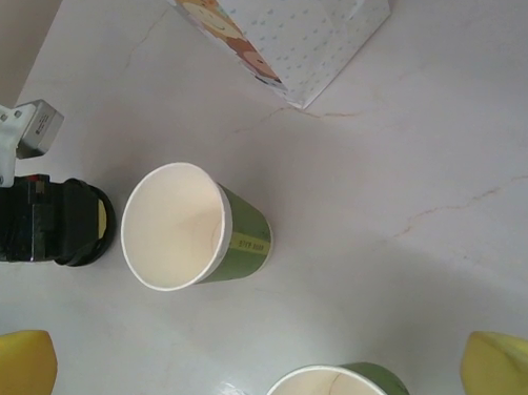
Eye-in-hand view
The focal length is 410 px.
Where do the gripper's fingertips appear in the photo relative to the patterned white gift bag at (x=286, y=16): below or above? below
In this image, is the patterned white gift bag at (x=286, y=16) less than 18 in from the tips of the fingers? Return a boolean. true
